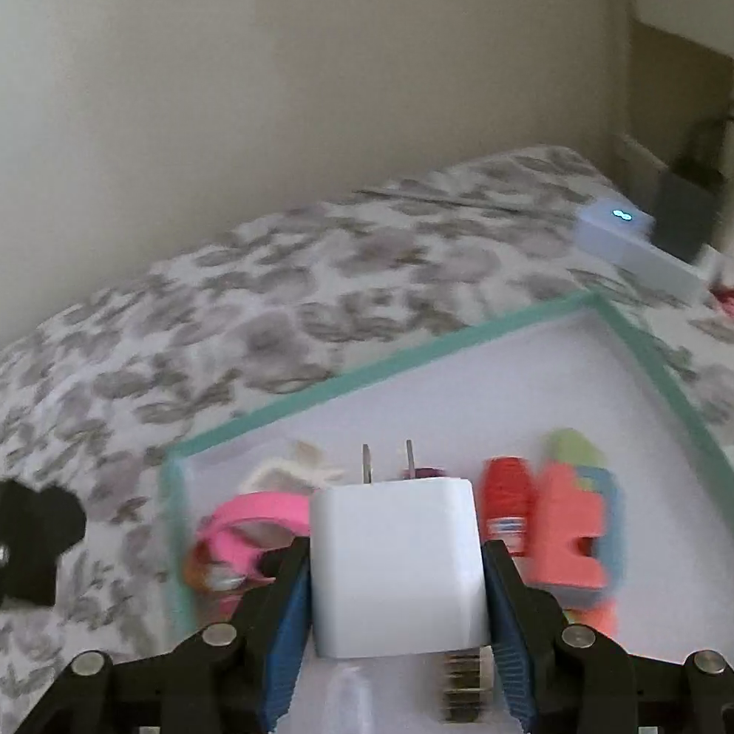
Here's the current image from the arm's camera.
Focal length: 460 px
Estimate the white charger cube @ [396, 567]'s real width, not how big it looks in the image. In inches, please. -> 1.6
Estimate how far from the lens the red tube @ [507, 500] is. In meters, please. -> 0.212
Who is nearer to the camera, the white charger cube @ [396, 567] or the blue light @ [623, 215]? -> white charger cube
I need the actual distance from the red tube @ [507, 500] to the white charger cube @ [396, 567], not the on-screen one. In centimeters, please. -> 12.5
